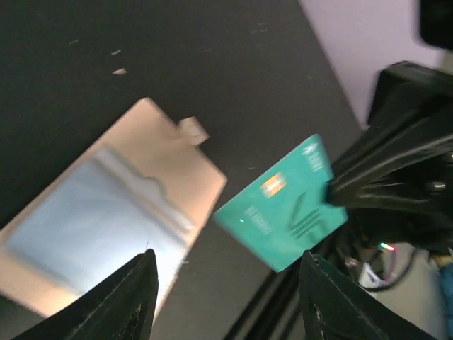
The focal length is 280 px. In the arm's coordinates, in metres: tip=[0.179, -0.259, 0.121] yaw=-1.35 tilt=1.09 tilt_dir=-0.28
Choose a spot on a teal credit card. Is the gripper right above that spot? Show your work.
Teal credit card: at (280, 216)
Where the gripper would land: (106, 282)
Gap right in the picture ~ 0.039 m
Gap up in the picture ~ 0.028 m
Picture right, in the arm's axes = (cos(yaw), sin(yaw)) = (cos(-1.35), sin(-1.35)) = (0.219, -0.976)
Picture up, in the arm's axes = (-sin(yaw), cos(yaw)) = (0.976, 0.219)
Move = gap right * picture right + gap up * picture up = 0.039 * (0.219, -0.976) + 0.028 * (0.976, 0.219) = (0.036, -0.032) m
Goal = tip + move = (0.179, -0.259) + (0.036, -0.032) = (0.215, -0.291) m
Length of the move = sqrt(0.036**2 + (-0.032)**2) = 0.048 m
Lined up (within 0.02 m)? 0.048 >= 0.02, so no
